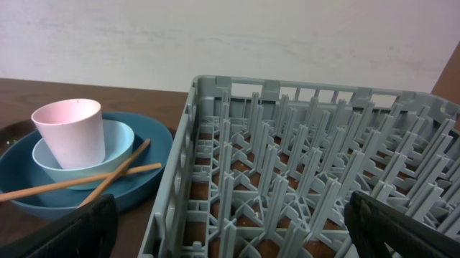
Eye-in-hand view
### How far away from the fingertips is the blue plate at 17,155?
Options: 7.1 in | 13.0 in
13.0 in

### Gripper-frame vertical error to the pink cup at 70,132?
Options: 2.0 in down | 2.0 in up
2.0 in down

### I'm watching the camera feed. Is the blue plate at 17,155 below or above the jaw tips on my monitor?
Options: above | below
above

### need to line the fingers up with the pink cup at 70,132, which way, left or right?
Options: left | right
left

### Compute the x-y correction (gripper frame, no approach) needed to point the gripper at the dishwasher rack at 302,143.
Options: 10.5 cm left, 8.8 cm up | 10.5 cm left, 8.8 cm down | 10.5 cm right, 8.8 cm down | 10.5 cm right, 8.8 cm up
10.5 cm right, 8.8 cm down

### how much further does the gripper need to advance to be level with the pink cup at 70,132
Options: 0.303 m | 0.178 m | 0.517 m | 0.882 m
0.178 m

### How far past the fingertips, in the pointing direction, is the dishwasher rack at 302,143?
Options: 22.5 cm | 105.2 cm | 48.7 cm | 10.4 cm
22.5 cm

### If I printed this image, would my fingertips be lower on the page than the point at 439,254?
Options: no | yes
no

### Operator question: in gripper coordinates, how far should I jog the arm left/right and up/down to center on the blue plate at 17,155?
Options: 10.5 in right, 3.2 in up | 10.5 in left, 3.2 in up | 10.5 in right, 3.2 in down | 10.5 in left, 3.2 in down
10.5 in left, 3.2 in down

